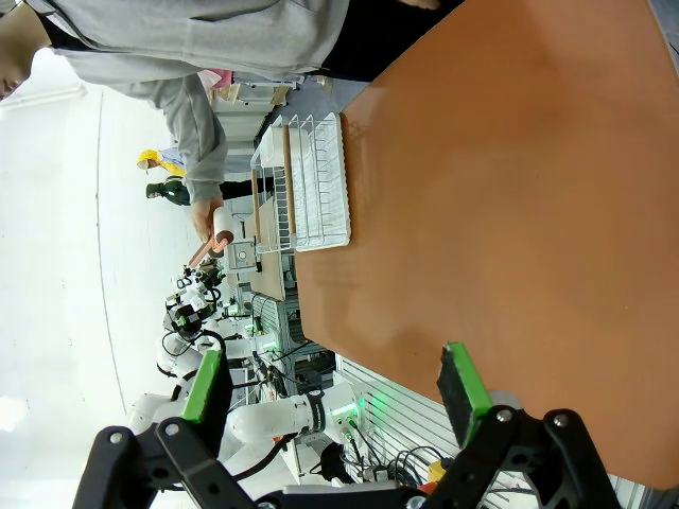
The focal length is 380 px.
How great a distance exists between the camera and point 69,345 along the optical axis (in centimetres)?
323.0

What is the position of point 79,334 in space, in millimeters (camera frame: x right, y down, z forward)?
(-2708, 752, 3293)

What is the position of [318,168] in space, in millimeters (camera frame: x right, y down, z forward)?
(-62, -273, 1092)

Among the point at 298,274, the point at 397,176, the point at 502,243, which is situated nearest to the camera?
the point at 502,243

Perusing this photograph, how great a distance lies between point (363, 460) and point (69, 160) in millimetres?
4179

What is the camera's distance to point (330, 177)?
101.9cm

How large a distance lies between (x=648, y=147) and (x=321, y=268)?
0.986 meters

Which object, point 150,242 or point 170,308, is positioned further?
point 150,242

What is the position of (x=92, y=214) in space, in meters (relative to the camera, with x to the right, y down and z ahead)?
(-2.629, -0.503, 3.476)

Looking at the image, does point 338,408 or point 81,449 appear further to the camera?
point 81,449

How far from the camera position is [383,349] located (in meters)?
0.815

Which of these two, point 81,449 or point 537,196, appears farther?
point 81,449

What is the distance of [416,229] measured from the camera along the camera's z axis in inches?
25.91

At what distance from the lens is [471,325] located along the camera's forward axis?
1.760 feet

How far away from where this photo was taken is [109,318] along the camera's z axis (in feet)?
11.375

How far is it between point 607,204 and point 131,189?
4282 mm

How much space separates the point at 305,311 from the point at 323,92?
223.0 centimetres

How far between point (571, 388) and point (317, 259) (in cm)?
90.8

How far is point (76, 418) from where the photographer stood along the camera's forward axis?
10.318 feet

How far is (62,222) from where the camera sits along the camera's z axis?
330.6 cm

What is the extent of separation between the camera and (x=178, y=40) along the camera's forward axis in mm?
599

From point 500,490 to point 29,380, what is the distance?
14.328 ft

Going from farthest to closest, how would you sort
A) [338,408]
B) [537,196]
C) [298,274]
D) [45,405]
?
[45,405] > [298,274] > [338,408] > [537,196]
